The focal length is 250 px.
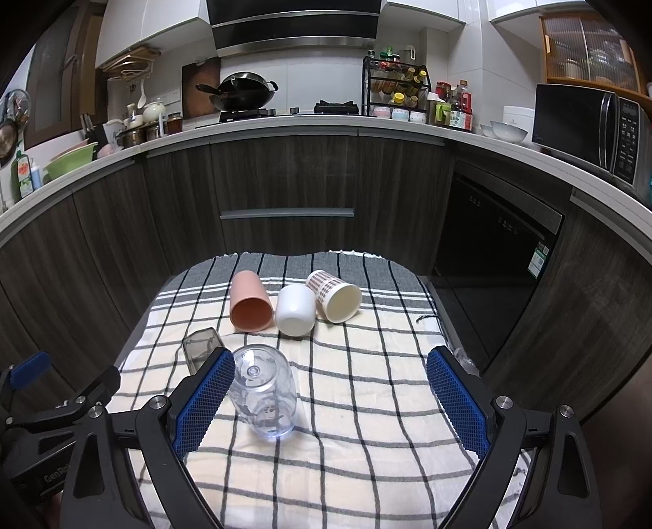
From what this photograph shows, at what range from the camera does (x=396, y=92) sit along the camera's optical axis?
112.5 centimetres

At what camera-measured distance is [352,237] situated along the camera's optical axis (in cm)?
111.9

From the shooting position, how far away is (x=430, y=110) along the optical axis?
3.427ft

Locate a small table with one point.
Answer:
[425,284]

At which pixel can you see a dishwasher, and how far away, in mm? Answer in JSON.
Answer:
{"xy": [495, 244], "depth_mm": 655}

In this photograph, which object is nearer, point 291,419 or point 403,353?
point 291,419

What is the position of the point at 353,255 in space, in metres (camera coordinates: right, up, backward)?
(0.068, 0.023, -0.628)

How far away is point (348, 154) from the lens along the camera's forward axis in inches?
36.29

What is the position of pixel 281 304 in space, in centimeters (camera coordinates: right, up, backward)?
(-7.0, -6.3, -39.3)

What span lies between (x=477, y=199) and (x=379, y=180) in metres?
0.40

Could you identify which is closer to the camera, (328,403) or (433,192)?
(328,403)

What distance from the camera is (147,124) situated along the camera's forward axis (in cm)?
108.9

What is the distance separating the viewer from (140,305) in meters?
0.94

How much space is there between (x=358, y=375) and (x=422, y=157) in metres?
0.90

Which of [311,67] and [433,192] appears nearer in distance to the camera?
[433,192]

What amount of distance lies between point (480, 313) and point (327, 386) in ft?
2.21

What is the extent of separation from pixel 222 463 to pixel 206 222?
1052 mm

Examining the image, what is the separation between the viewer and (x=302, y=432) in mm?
263

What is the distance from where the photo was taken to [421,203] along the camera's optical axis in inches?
40.25
